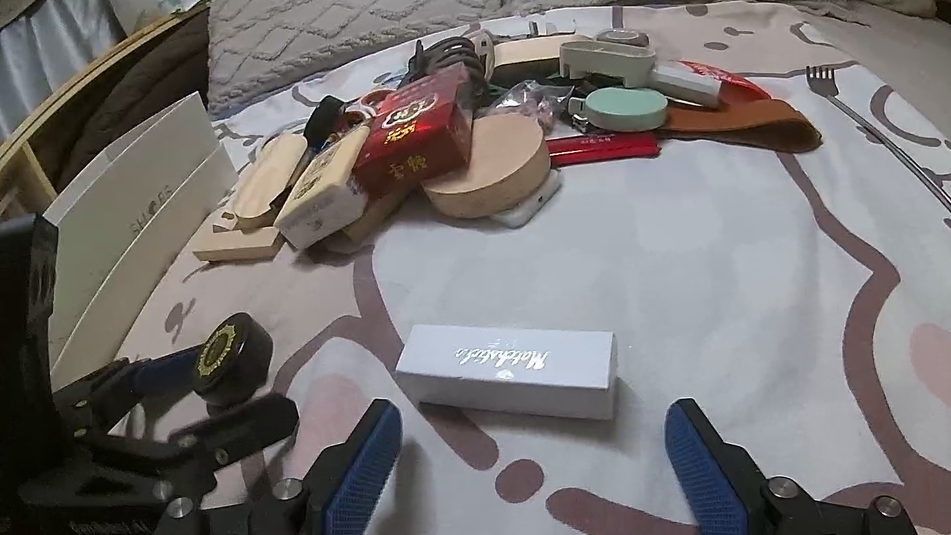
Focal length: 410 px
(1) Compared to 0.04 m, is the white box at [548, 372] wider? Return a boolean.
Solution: false
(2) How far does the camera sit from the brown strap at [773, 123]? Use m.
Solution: approximately 0.19 m
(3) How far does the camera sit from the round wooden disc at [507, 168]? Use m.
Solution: approximately 0.18 m
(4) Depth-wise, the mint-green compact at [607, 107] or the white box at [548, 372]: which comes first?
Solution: the white box
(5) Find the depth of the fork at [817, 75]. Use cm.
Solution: approximately 24 cm
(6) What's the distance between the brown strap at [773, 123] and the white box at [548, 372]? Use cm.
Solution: approximately 19 cm
